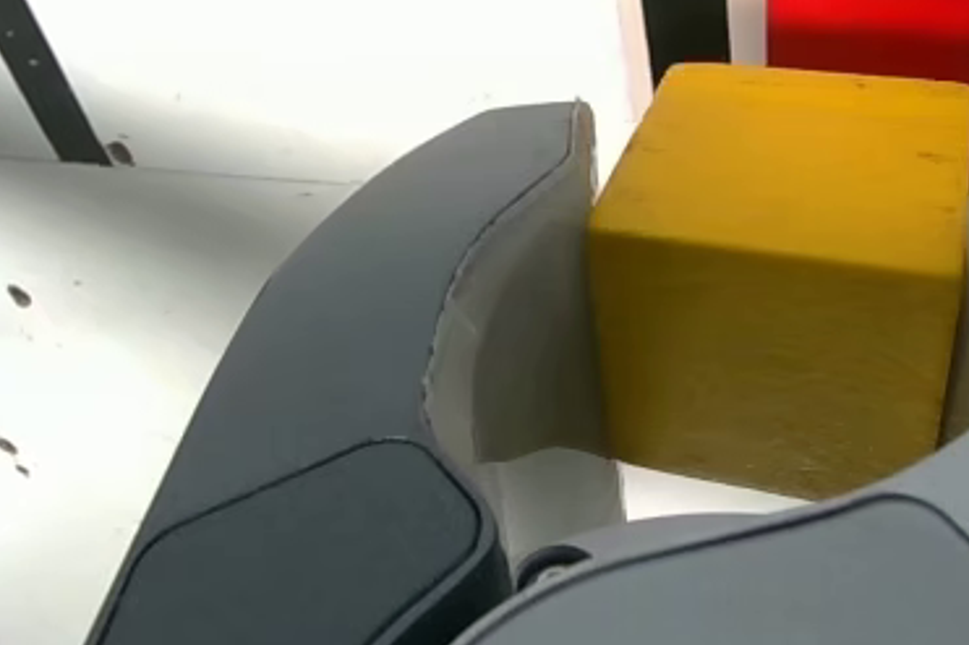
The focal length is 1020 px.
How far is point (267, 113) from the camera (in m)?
0.266
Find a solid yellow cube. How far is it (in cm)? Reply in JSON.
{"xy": [777, 225], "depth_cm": 10.6}
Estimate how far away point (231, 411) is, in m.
0.080
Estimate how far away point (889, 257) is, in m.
0.100
